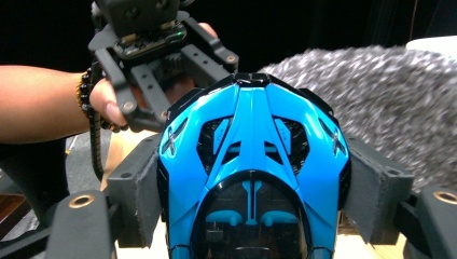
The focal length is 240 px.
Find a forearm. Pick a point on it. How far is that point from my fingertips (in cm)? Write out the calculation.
Where the fingertips would meet: at (246, 143), depth ≈ 11.2 cm
Forearm: at (42, 116), depth ≈ 25.9 cm
Ahead = object depth − fingertip depth = 25.9 − 11.2 = 14.7 cm
Right of the fingertips ≈ -21.6 cm
Down from the fingertips ≈ -2.1 cm
Straight-line distance = √(ahead² + right² + down²) = √(14.7² + (-21.6)² + (-2.1)²) = 26.2 cm
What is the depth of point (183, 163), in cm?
7.4
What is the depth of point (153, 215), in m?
0.074
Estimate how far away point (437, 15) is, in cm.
115.1
